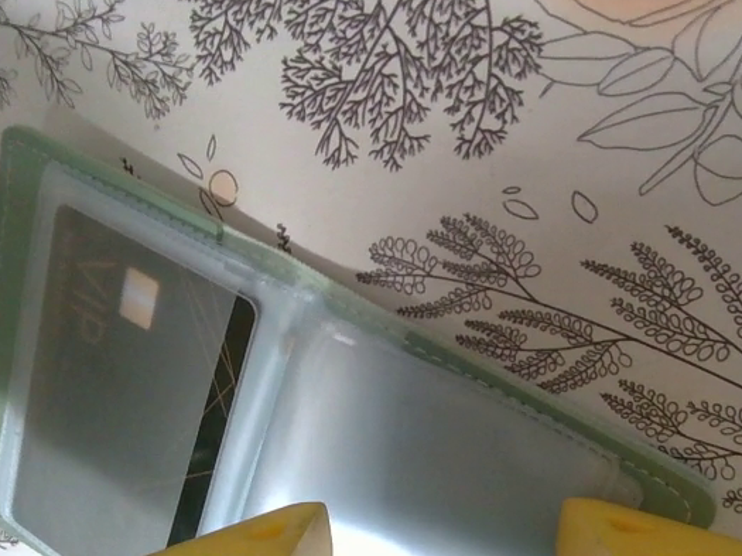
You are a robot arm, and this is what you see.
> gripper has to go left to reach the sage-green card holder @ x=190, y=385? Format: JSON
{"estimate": true}
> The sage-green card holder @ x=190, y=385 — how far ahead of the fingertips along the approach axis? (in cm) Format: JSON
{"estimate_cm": 3.5}
